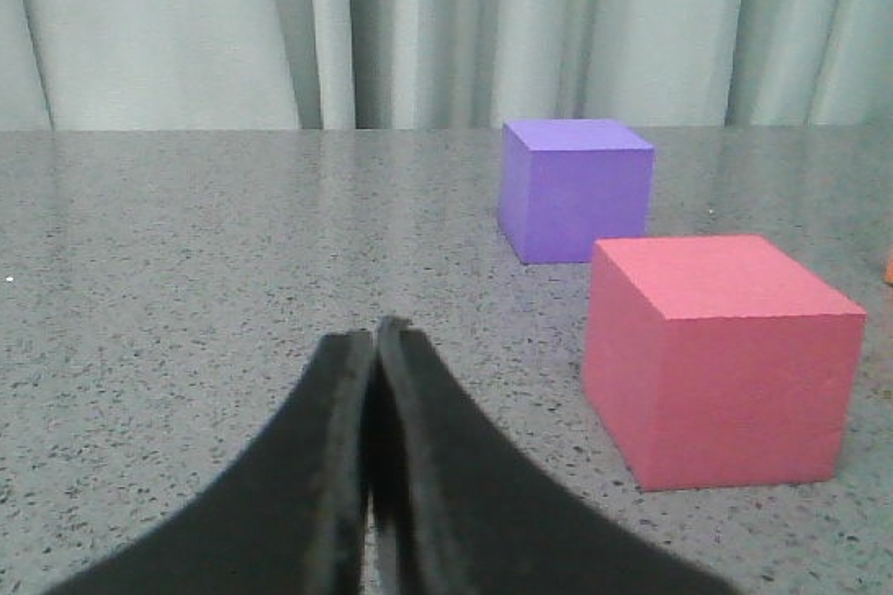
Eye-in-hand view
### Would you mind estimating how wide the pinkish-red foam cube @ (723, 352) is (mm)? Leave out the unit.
85

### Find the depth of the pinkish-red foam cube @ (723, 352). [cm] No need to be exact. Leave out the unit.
23

